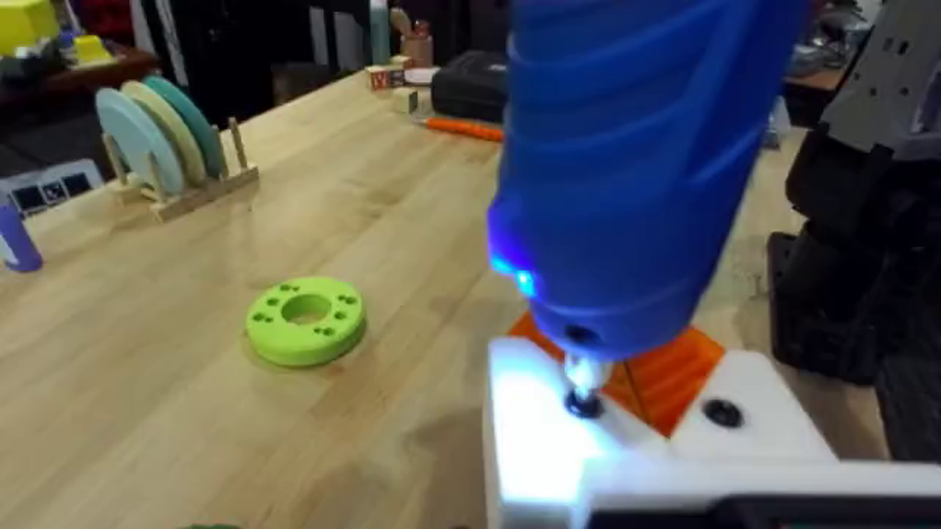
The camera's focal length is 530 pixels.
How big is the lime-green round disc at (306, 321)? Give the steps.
True size ≈ 8.4 cm
Edges: (247, 327), (363, 316)
Apparent size = sqrt((363 - 247)^2 + (327 - 316)^2) = 117 px
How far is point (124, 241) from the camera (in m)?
0.518
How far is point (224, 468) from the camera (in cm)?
32.5
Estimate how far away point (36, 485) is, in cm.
31.1
